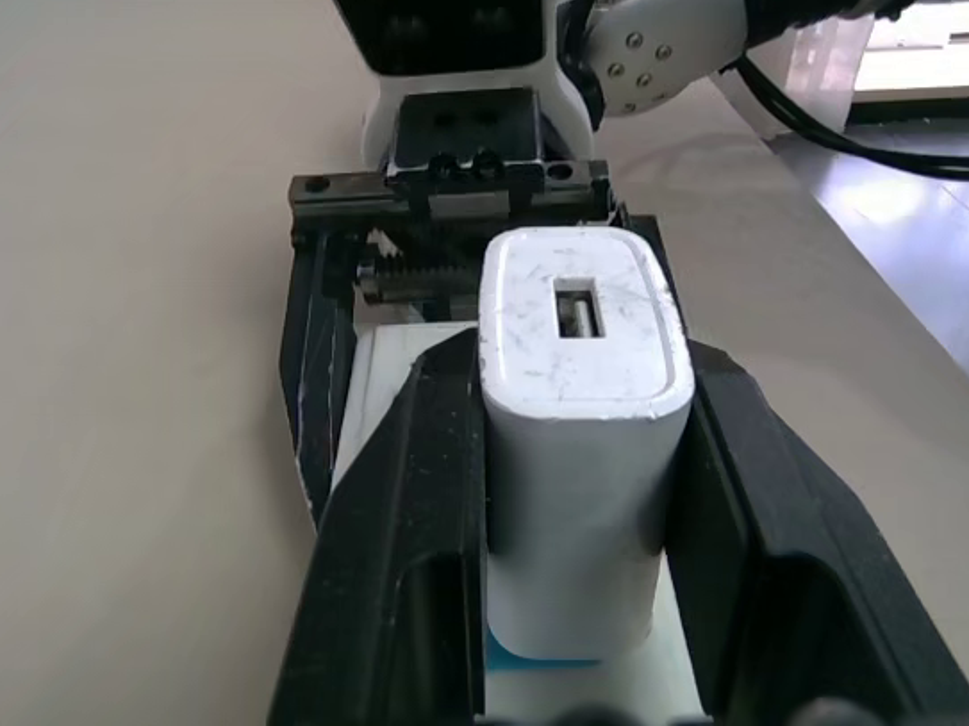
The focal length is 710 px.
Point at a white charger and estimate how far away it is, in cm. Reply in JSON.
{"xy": [584, 352], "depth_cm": 7.9}
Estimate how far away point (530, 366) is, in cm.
7.8
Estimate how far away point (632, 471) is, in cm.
7.6
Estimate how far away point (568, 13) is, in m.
0.228
